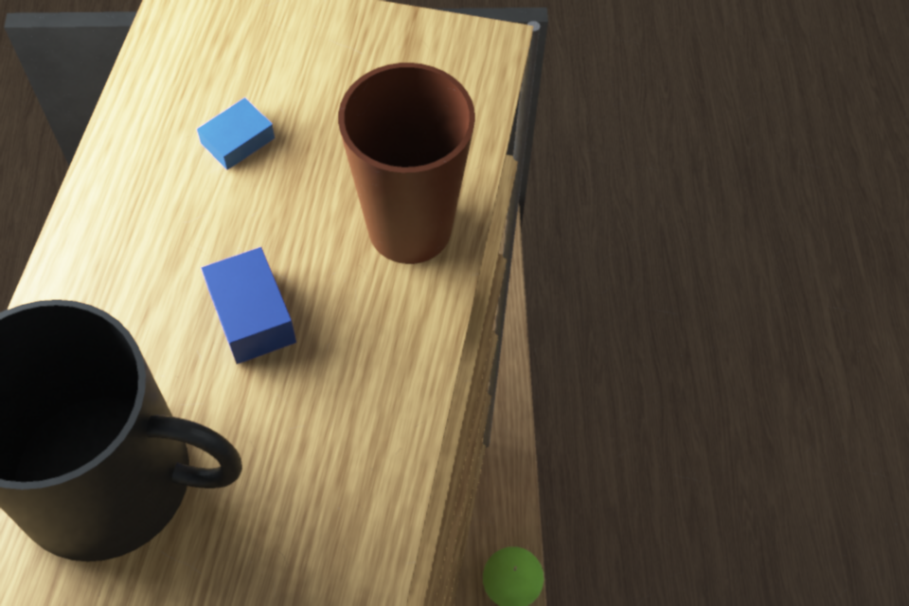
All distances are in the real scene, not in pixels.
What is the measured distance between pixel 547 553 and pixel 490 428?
1025 mm

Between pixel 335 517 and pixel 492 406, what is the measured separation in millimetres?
684

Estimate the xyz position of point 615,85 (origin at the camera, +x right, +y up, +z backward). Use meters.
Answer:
(0.390, 0.525, -2.823)

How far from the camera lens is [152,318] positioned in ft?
2.082

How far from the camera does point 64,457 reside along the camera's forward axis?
59.1 cm

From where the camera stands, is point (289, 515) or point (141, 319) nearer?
point (289, 515)

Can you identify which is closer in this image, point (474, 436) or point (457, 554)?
point (474, 436)

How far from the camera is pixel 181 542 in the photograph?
22.66 inches

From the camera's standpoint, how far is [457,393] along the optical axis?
0.771m

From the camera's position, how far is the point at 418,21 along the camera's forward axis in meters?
0.739

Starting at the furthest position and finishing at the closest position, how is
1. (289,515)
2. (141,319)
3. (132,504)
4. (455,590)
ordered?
(455,590)
(141,319)
(289,515)
(132,504)

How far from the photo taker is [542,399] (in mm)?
2424

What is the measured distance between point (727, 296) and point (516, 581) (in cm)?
145.6

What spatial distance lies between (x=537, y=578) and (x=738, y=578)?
3.730ft

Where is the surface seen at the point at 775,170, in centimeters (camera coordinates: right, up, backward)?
(74.7, 30.7, -271.1)

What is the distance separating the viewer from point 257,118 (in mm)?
683

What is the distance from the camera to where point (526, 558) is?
124.4cm
